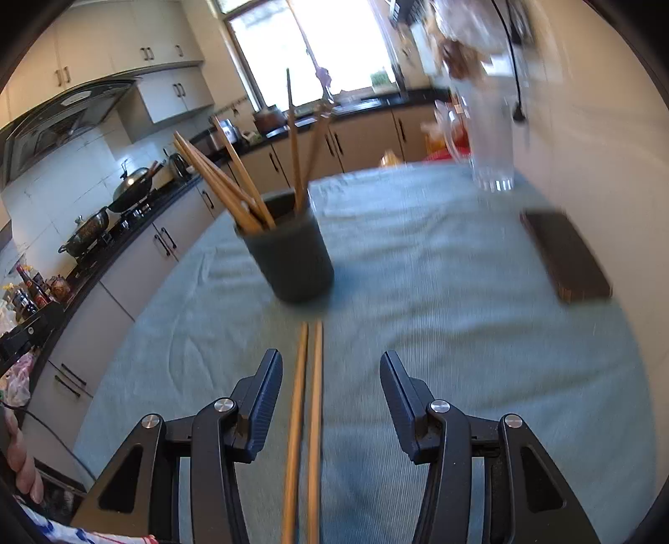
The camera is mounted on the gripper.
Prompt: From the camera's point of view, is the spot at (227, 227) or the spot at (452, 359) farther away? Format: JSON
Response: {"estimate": "spot at (227, 227)"}

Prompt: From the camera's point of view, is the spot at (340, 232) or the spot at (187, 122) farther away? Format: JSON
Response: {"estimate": "spot at (187, 122)"}

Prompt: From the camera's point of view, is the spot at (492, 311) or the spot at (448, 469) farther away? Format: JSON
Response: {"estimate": "spot at (492, 311)"}

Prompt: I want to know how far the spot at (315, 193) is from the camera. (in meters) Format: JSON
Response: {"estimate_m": 0.506}

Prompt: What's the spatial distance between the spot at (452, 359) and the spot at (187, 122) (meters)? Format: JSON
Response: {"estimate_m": 2.500}

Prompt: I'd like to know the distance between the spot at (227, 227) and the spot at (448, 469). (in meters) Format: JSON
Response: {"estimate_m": 0.577}

